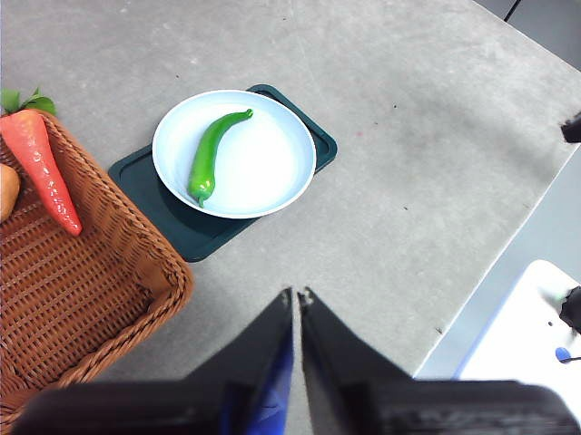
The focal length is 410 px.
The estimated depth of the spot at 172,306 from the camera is 376 mm.
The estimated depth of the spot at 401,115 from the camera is 640 mm.
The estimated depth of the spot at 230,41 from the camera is 657 mm.
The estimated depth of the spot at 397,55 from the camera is 708 mm.
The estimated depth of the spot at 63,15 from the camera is 624 mm.
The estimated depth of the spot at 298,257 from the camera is 489 mm.
